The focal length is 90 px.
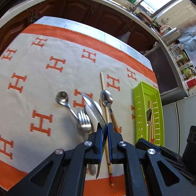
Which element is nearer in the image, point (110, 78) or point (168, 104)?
point (110, 78)

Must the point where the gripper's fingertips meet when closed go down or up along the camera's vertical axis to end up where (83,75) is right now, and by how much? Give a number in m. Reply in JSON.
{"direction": "up", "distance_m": 0.099}

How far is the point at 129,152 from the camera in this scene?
0.063 metres

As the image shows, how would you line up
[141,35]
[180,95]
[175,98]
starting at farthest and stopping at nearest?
[141,35], [175,98], [180,95]

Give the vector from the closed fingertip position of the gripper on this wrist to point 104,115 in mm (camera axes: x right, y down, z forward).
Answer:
(9, 3, 98)

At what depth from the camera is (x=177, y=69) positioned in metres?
0.524

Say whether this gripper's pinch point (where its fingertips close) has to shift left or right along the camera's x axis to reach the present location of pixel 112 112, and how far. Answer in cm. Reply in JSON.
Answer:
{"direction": "right", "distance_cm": 3.0}

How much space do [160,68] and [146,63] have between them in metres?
0.418

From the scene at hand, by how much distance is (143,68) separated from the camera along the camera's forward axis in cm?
39.7

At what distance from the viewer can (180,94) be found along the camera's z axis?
531mm

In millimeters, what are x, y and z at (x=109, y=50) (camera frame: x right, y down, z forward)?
(43, -186, 326)

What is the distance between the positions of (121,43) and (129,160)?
482 millimetres

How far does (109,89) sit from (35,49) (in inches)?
10.06

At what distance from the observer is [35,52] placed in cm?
19.6

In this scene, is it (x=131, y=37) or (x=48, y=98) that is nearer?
(x=48, y=98)

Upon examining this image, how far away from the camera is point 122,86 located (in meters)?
0.288

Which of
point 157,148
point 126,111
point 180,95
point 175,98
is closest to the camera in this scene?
point 157,148

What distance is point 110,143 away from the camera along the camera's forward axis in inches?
3.15

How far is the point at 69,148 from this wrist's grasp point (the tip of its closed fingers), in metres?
0.099

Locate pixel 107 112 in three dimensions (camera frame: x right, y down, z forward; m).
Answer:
(0.024, 0.037, 0.229)

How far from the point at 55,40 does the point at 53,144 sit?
0.296 metres

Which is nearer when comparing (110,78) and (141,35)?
(110,78)

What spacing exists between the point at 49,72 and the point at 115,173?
306mm

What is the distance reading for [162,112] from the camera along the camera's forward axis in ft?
0.908

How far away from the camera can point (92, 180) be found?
153mm

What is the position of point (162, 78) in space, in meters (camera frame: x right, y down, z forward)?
(0.580, -0.182, 0.686)

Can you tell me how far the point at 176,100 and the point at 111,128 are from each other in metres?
0.819
